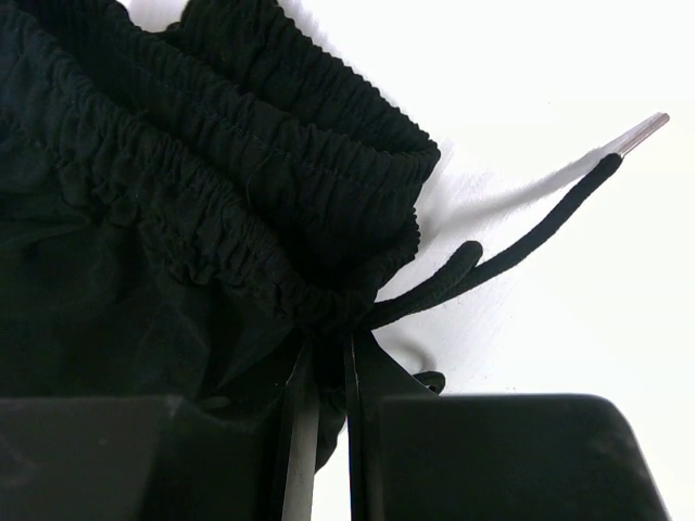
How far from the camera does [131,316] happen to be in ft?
0.62

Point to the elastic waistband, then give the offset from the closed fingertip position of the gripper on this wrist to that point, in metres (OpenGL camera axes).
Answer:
(293,217), offset (-0.015, 0.036, -0.003)

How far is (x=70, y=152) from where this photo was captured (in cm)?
16.1

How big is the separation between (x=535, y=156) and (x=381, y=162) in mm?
54

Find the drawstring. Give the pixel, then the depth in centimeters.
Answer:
(532, 239), 14.5 centimeters

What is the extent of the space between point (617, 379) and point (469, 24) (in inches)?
5.53

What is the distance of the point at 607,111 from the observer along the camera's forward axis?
5.34 inches

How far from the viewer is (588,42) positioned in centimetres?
13.1

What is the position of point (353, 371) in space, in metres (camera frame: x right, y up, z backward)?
(0.001, -0.023, -0.090)

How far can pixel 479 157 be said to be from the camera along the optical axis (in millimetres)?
149

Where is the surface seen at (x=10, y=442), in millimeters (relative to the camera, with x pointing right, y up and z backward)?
(-25, -13, -31)

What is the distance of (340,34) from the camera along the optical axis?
5.77 inches

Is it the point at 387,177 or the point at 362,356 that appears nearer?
the point at 362,356

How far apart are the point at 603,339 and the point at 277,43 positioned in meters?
0.16

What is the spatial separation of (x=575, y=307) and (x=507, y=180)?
0.06 metres

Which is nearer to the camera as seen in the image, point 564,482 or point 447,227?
point 564,482

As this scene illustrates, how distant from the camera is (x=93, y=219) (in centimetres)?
17.9

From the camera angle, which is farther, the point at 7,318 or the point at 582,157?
the point at 7,318

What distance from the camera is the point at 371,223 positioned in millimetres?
147
